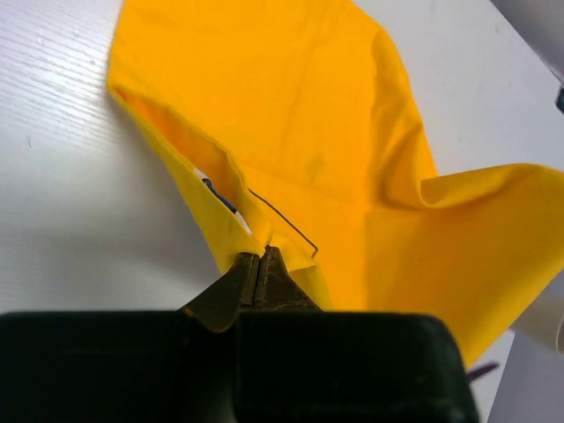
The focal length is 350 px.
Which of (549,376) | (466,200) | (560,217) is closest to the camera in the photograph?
(560,217)

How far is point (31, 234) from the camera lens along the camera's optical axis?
24.6 centimetres

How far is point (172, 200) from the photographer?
0.29 meters

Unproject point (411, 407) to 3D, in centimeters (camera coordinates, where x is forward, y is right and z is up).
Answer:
(2.9, 1.2, -1.7)

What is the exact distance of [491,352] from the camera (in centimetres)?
59.4

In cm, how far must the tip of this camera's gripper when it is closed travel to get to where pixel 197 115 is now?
17.9

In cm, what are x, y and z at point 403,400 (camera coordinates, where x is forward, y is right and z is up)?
(3.0, 1.1, -1.6)

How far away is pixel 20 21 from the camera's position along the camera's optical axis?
223mm

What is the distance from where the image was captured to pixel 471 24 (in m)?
0.43

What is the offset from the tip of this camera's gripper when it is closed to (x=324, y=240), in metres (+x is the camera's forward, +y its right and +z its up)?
(0.220, 0.058, -0.010)

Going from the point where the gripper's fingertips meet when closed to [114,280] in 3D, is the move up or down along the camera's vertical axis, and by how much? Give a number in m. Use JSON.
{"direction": "down", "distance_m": 0.036}

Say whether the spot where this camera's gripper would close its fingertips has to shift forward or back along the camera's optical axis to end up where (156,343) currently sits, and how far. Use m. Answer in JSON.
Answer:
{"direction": "back", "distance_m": 0.116}

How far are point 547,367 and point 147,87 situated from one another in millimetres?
777

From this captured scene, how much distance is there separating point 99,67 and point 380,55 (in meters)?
0.28

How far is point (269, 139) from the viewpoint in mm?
323

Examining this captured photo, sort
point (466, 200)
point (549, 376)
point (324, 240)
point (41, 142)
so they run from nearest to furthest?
point (41, 142), point (466, 200), point (324, 240), point (549, 376)

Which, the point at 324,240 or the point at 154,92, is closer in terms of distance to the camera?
the point at 154,92

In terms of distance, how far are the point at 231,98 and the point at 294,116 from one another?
6.5cm

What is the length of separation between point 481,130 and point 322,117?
27.2cm

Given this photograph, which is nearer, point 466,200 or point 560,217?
point 560,217

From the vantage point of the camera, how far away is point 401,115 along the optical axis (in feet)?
1.26

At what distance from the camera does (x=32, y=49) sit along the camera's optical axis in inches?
8.94

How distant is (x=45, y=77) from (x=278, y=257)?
22.0 centimetres

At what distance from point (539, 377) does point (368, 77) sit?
24.94 inches

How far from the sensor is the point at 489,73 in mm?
463

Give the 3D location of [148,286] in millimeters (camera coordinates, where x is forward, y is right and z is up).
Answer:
(292, -108, -61)

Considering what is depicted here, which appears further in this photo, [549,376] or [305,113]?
[549,376]
